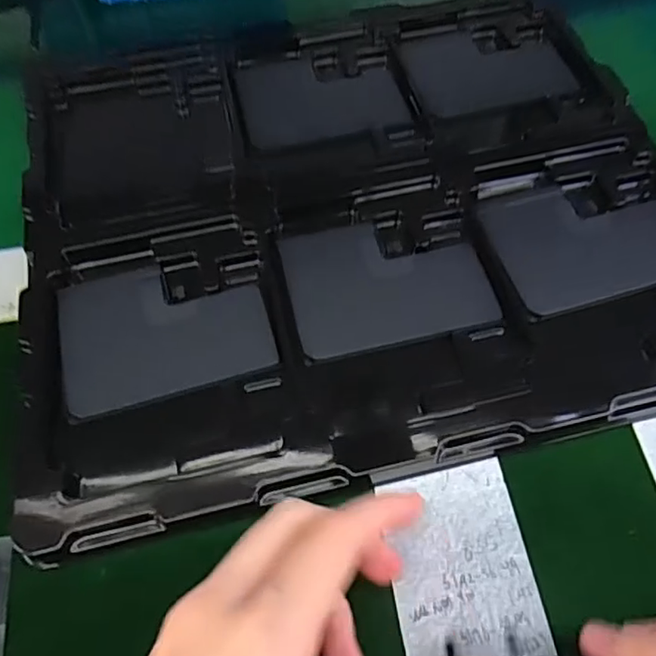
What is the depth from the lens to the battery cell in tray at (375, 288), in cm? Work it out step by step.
Edge pixels: (291, 302), (479, 262)
Real span across the line of sight ≈ 8.9 cm
Span in the image = √((479 − 291)² + (302 − 262)²) = 192 px
Focal length ≈ 590 px
Depth = focal length × real span ÷ span in the image = 590 × 8.9 ÷ 192 = 27.3 cm
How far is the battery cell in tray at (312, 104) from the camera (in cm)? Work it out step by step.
Edge pixels: (242, 113), (395, 82)
Real span across the line of sight ≈ 8.9 cm
Span in the image = √((395 − 242)² + (113 − 82)²) = 156 px
Depth = focal length × real span ÷ span in the image = 590 × 8.9 ÷ 156 = 33.7 cm
